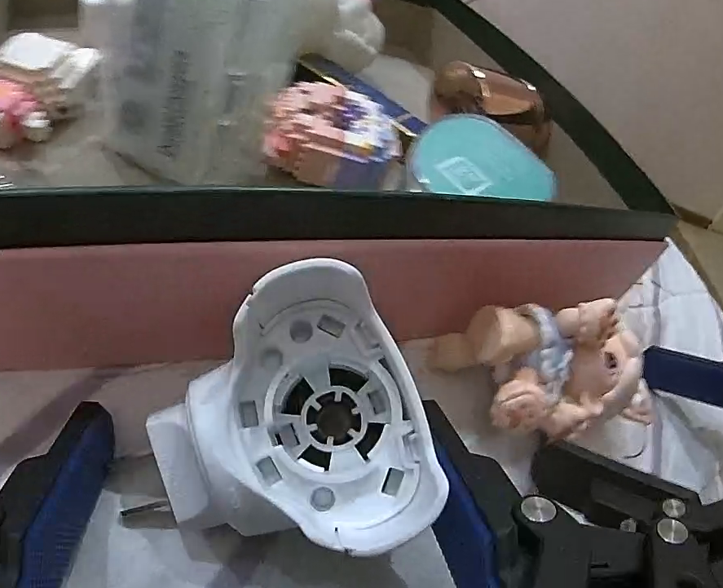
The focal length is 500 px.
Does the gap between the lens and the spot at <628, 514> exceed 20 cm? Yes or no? no
